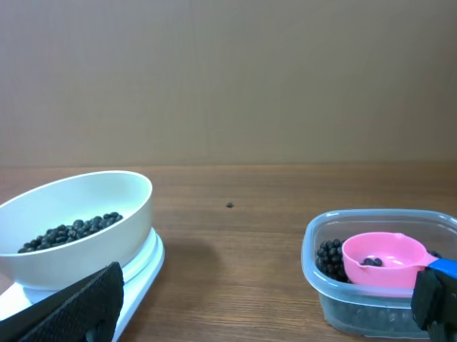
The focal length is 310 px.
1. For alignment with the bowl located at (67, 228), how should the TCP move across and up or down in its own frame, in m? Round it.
left by 0.25; down by 0.14
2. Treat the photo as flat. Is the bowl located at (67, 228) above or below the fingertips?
Above
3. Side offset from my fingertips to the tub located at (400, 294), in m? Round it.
right by 0.09
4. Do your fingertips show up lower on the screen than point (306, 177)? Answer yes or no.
Yes
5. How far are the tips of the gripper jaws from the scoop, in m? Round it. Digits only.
0.25
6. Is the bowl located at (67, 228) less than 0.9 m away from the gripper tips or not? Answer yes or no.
Yes
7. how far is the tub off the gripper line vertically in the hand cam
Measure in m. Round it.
down by 0.11
